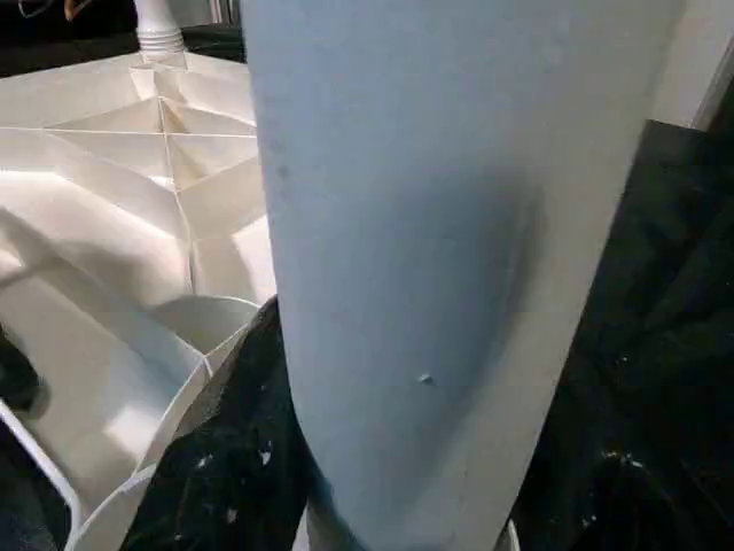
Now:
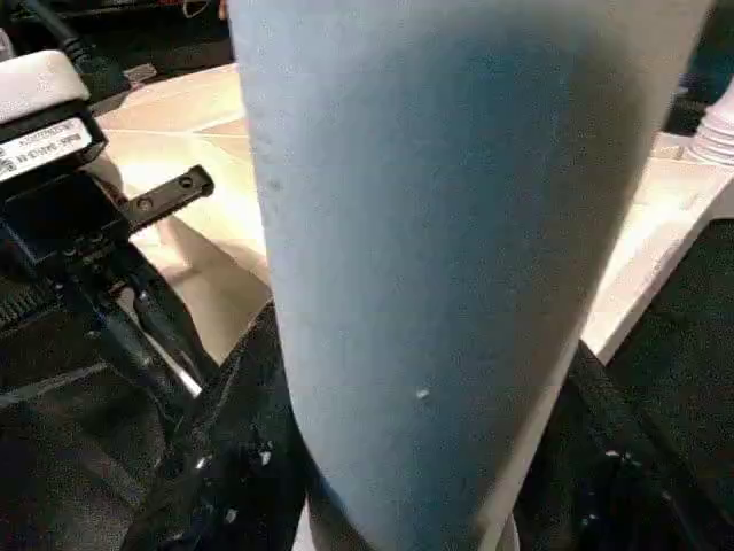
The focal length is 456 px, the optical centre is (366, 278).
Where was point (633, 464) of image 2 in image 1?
on the gripper
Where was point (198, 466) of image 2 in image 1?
on the gripper
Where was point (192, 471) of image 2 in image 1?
on the gripper
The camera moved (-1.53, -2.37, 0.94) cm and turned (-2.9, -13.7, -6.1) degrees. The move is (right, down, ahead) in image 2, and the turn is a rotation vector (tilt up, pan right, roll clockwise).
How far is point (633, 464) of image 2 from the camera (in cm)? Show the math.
Match in image 1: it moves with the camera, so can't triangulate
Estimated depth ≈ 6.1 cm
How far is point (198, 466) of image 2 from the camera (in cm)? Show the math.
Match in image 1: it moves with the camera, so can't triangulate
Estimated depth ≈ 5.9 cm
